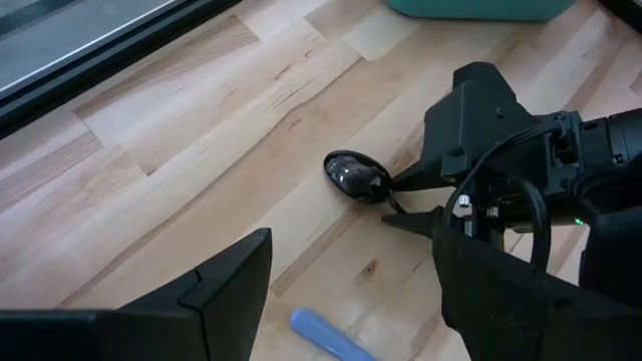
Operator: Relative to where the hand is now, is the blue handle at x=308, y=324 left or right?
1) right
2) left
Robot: 2) left
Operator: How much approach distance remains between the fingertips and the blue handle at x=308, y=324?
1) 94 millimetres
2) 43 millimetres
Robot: 1) 94 millimetres
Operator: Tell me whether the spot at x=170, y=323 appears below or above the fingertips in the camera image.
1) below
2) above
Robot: 1) below
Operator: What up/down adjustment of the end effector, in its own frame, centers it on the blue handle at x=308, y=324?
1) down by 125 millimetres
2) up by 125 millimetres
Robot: 1) down by 125 millimetres
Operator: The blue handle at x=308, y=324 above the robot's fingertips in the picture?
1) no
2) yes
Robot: 1) no
